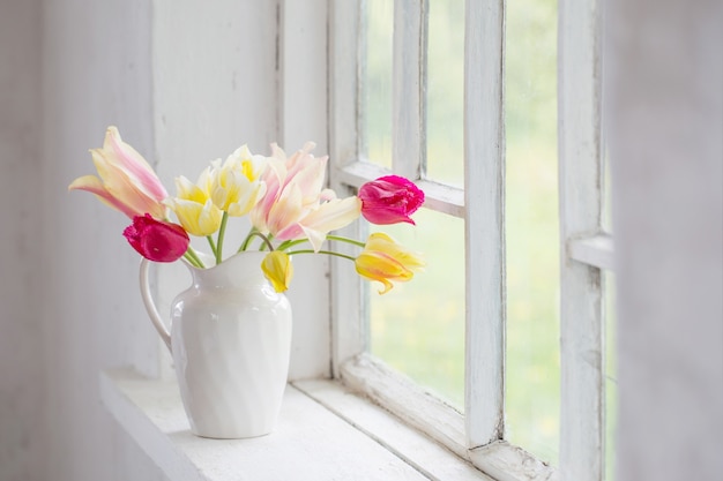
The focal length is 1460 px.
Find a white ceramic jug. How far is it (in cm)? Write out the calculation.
Pixel: (228, 346)
Edges: (218, 265), (239, 436)
Size in the image = √((239 - 218)² + (436 - 265)²) = 172 px
Actual size ≈ 18.5 cm
Depth = focal length · actual size / size in the image = 1460 · 18.5 / 172 = 157.0 cm
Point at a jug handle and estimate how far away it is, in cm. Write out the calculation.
Pixel: (153, 305)
Edges: (141, 261), (169, 350)
Size in the image = √((169 - 141)² + (350 - 261)²) = 93 px
Actual size ≈ 10.5 cm
Depth = focal length · actual size / size in the image = 1460 · 10.5 / 93 = 164.8 cm
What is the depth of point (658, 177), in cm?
97.8
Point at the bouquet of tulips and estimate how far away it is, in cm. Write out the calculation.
Pixel: (267, 207)
Edges: (69, 186), (412, 220)
Size in the image = √((412 - 69)² + (220 - 186)²) = 345 px
Actual size ≈ 35.7 cm
Depth = focal length · actual size / size in the image = 1460 · 35.7 / 345 = 151.1 cm
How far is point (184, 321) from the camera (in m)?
1.562
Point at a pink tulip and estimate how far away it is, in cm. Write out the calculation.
Pixel: (300, 200)
Edges: (268, 165), (330, 230)
Size in the image = √((330 - 268)² + (230 - 165)²) = 90 px
Actual size ≈ 9.4 cm
Depth = focal length · actual size / size in the image = 1460 · 9.4 / 90 = 152.5 cm
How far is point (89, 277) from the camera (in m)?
2.086
